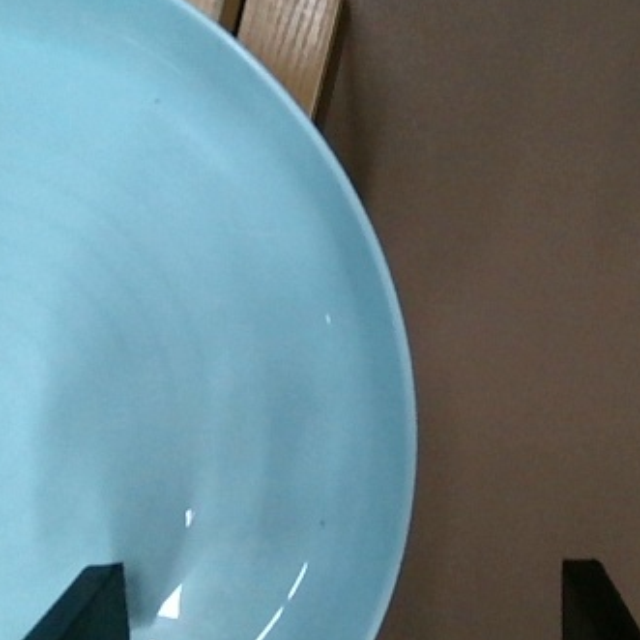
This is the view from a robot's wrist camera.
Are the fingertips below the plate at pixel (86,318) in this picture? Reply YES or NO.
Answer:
YES.
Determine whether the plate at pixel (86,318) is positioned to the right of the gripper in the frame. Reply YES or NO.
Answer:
NO.
